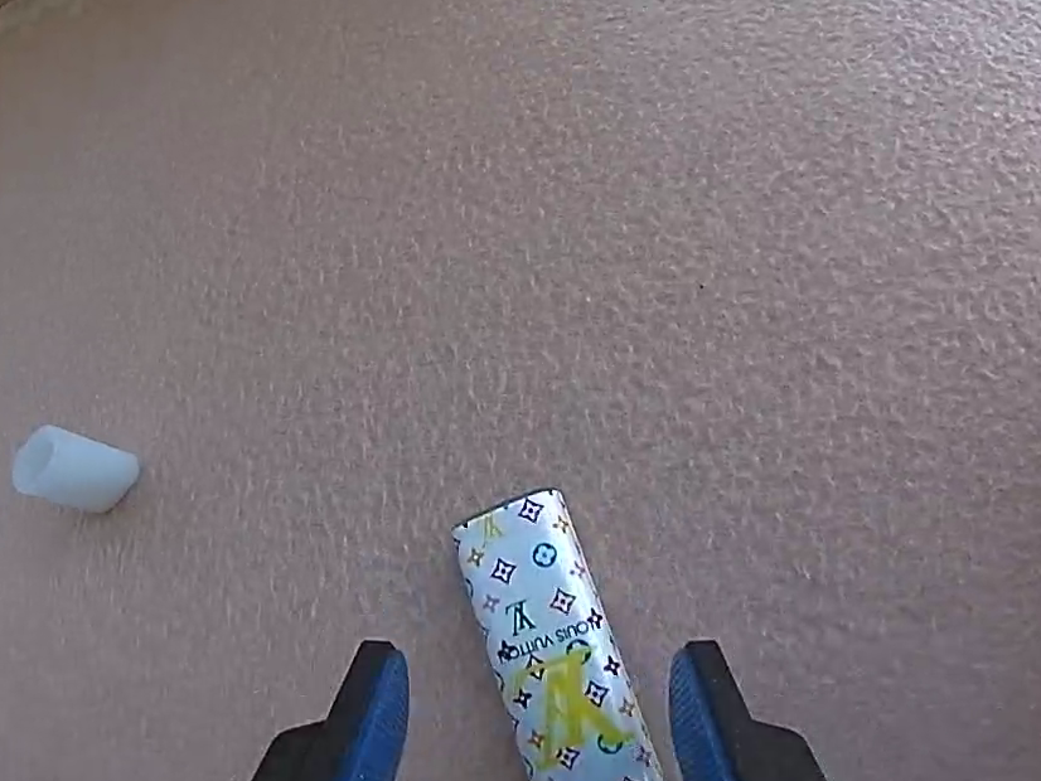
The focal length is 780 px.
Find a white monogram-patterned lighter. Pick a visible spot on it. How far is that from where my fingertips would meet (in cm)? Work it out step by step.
Where the fingertips would meet: at (542, 679), depth ≈ 12.9 cm
White monogram-patterned lighter: at (571, 711), depth ≈ 13.3 cm
Ahead = object depth - fingertip depth = 13.3 - 12.9 = 0.4 cm
Right of the fingertips ≈ 0.5 cm
Down from the fingertips ≈ 0.7 cm
Total distance = √(ahead² + right² + down²) = √(0.4² + 0.5² + 0.7²) = 0.9 cm
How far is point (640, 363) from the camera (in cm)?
15.5
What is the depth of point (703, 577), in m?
0.141
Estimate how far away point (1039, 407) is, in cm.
12.8
